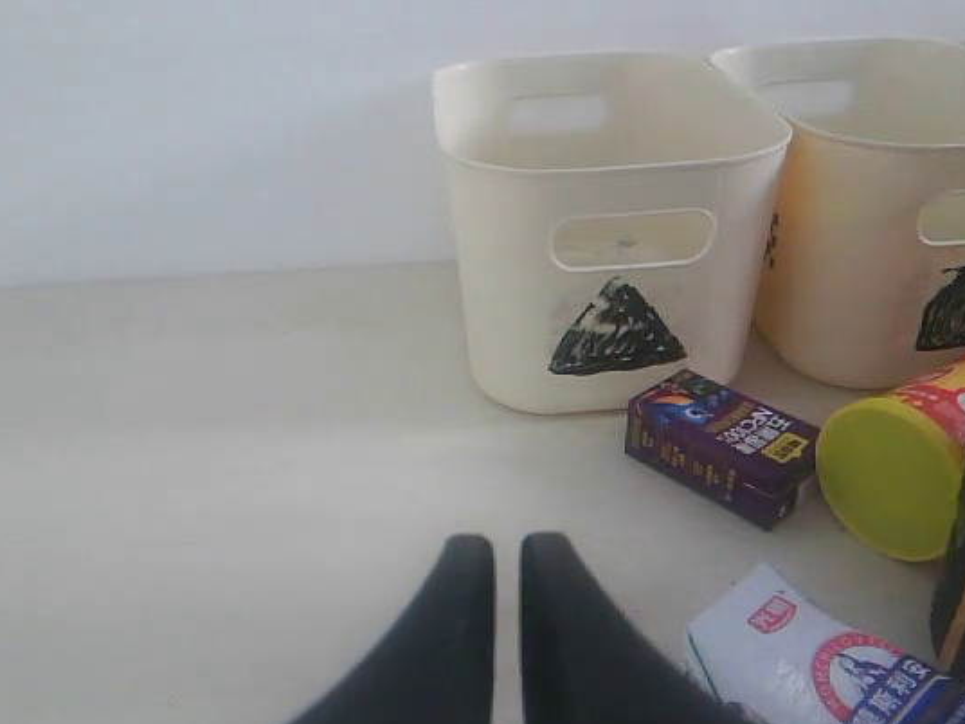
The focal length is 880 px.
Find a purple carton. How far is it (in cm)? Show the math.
Location: (726, 445)
Edge pixels: (634, 400), (813, 489)
Size in pixels = √((813 − 634)² + (489 − 400)²) = 200 px
True size ≈ 9.3 cm
Depth = focal length × true size / size in pixels = 880 × 9.3 / 200 = 40.9 cm
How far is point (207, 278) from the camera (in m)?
0.661
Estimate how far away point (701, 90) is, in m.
0.565
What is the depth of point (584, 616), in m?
0.091
